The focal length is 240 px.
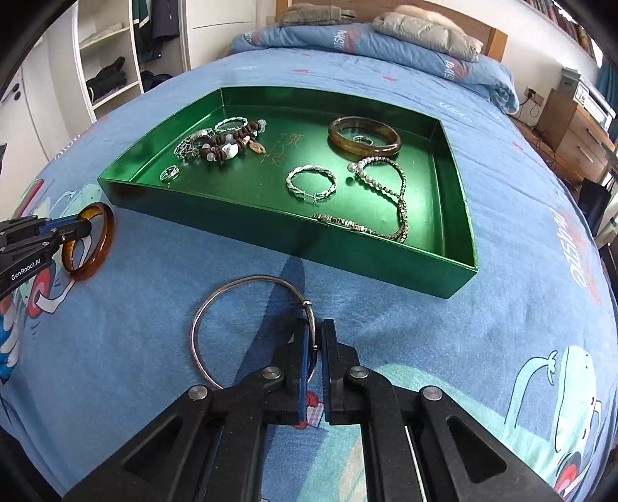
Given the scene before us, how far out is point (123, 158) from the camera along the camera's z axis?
0.528 feet

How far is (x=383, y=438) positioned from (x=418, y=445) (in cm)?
1.8

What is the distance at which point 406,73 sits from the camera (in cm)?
63.2

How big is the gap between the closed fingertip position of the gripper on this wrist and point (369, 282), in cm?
4.1

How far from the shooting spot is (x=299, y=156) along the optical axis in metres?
0.200

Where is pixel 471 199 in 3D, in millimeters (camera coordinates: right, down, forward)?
(155, -64, 193)

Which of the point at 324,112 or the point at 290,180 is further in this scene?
the point at 324,112

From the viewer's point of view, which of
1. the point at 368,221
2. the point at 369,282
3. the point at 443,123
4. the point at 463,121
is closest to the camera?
the point at 369,282

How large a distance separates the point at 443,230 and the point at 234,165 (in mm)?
182

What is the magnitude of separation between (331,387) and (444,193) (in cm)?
17.6

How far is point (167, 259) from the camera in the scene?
5.48 inches

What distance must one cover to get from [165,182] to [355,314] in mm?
196

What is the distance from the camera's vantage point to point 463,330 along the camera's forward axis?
0.399 feet

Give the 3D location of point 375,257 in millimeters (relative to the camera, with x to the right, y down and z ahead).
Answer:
(32, -3, 122)

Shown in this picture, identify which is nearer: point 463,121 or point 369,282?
point 369,282

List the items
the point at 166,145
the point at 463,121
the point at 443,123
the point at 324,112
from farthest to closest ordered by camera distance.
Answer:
the point at 463,121 > the point at 443,123 > the point at 324,112 > the point at 166,145

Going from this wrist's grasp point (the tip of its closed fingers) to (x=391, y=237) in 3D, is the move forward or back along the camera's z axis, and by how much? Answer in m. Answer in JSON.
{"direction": "forward", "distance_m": 0.022}

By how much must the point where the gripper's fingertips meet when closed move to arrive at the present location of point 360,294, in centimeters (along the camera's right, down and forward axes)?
(2.5, -1.9, 0.3)

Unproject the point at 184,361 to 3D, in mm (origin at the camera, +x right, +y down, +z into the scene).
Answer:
(-71, 53, 108)

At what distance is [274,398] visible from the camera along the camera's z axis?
0.213 ft

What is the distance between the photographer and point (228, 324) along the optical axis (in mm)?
119

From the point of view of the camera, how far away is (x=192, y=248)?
0.472ft

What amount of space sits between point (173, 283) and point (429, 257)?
14.8cm

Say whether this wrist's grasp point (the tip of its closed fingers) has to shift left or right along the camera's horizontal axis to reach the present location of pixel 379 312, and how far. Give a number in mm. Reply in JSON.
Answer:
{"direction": "right", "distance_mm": 35}

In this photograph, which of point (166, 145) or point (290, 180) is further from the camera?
point (166, 145)

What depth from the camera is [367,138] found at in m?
0.223

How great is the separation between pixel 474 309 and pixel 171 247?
0.209m
